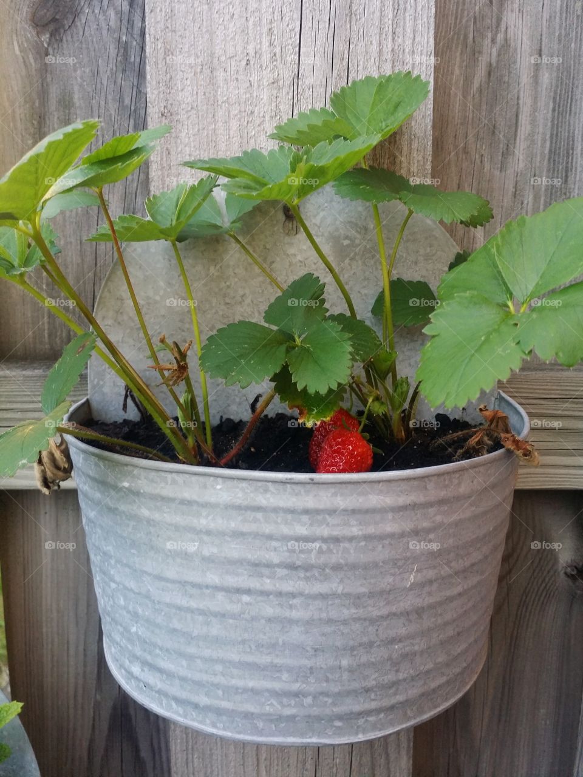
(1) Tell me how far it is between the galvanized metal planter at pixel <296, 589> and the red strawberry at pixel <325, 430>.
(a) 9.6 centimeters
(b) 17.5 centimeters
Solution: a
(2) What is the true 3D distance from the planter rim at pixel <291, 475> to the green stem at pixel <115, 352>?
(a) 11.5 centimeters
(b) 5.2 centimeters
Solution: a
(3) Is the red strawberry at pixel <325, 430> at less than 32 centimeters from the camera?
(a) No
(b) Yes
Solution: a
